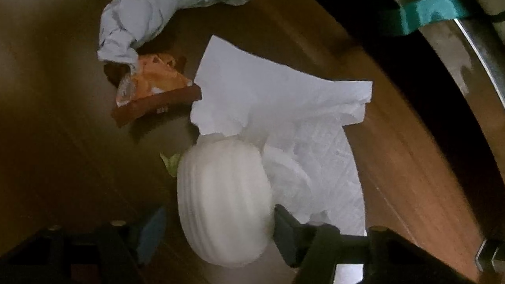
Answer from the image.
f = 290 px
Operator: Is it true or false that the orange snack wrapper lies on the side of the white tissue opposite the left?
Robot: False.
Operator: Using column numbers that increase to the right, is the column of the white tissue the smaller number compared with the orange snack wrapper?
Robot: No.
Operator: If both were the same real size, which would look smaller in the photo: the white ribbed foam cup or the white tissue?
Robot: The white tissue.
